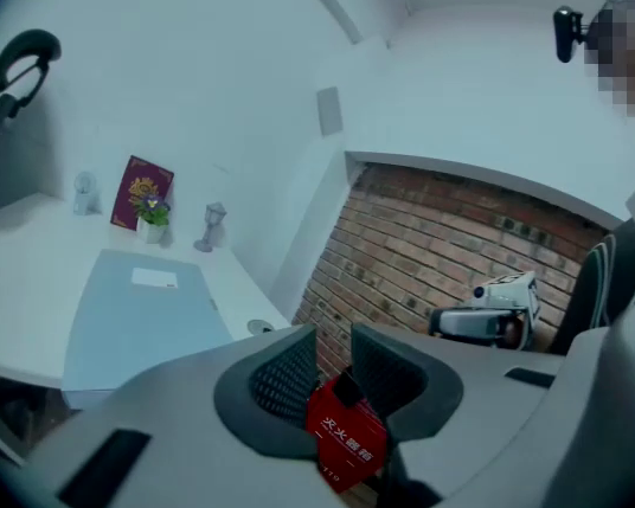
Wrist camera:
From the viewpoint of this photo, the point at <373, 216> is 76.7cm away.
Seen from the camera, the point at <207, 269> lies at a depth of 51.3cm.
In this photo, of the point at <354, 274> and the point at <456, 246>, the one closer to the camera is the point at <456, 246>.
